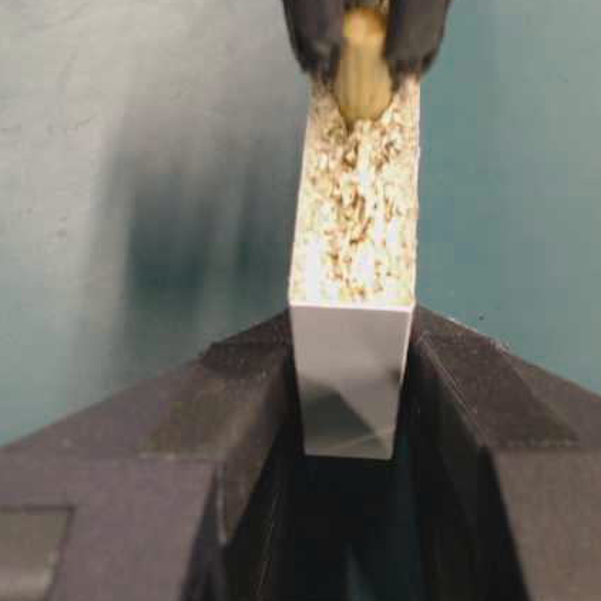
Question: I'm curious how long the rod is. Report lengths in cm.
Answer: 1.4 cm.

Question: Compute the depth of the rod in camera coordinates. Report lengths in cm.
Answer: 11.7 cm.

Question: How far does the board near (356, 211) sit from the rod near (365, 70)? Report lengths in cm.
Answer: 1.8 cm.

